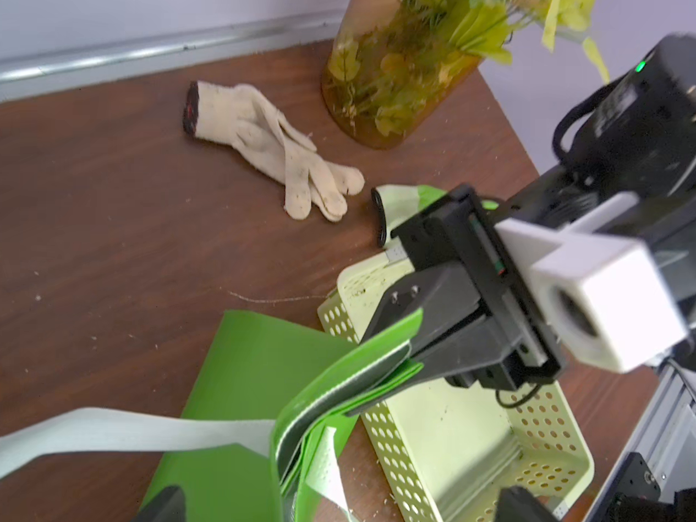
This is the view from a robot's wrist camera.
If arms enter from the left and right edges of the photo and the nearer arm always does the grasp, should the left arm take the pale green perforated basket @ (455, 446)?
no
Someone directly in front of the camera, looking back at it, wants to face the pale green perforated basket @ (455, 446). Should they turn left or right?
left
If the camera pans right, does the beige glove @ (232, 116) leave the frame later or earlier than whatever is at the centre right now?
earlier
